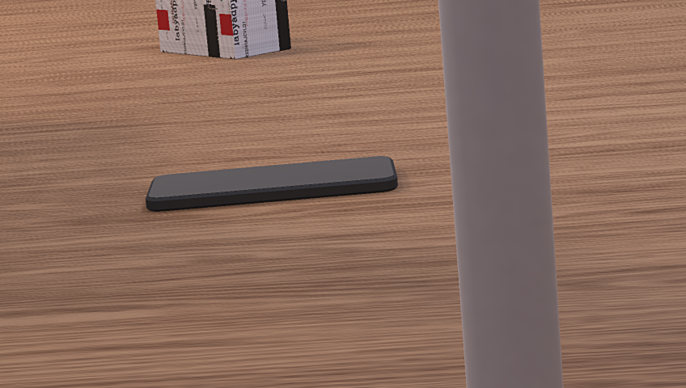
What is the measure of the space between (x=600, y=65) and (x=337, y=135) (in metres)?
0.288

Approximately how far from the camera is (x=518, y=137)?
0.527 metres

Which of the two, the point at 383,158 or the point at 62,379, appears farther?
the point at 383,158

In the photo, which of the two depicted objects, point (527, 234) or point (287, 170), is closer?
point (527, 234)

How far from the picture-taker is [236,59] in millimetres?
1684

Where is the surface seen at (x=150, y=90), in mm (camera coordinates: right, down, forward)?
(-156, -83, 1546)

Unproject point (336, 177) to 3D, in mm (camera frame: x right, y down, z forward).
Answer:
(-4, -10, 1105)

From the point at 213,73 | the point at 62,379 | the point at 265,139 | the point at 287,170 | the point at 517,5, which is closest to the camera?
the point at 517,5

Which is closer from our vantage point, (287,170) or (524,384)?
(524,384)

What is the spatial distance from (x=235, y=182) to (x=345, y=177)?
65mm

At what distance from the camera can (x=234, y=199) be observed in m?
1.091

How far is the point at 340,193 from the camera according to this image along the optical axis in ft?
3.581

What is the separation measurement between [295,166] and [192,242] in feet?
0.494

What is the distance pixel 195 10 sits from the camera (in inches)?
67.56

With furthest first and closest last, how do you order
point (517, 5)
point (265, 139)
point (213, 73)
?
point (213, 73) → point (265, 139) → point (517, 5)

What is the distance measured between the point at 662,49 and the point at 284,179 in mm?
521

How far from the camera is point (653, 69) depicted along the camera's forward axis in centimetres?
144.2

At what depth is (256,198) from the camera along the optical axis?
1091 millimetres

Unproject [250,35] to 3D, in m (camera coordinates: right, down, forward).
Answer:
(-0.082, -0.139, 1.690)

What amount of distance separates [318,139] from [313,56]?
395 millimetres

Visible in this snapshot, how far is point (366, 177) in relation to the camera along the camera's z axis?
3.602 feet

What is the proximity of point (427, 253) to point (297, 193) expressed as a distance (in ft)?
0.535

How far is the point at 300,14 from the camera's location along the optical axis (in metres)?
1.977
